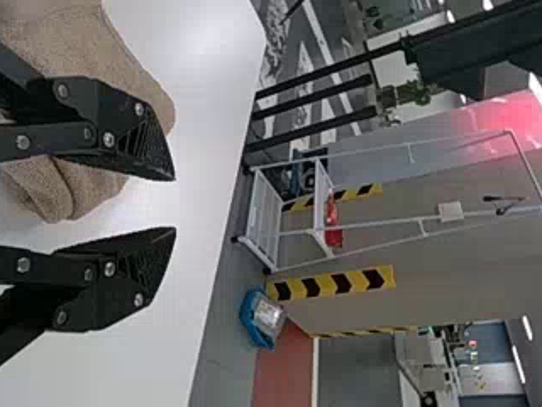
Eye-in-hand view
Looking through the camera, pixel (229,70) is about 65.7 centimeters away.
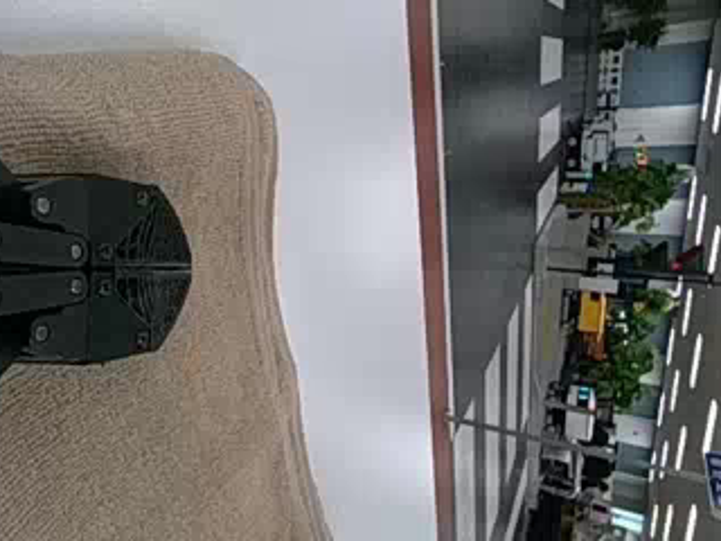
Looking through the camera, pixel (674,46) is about 1115.7 centimeters away.
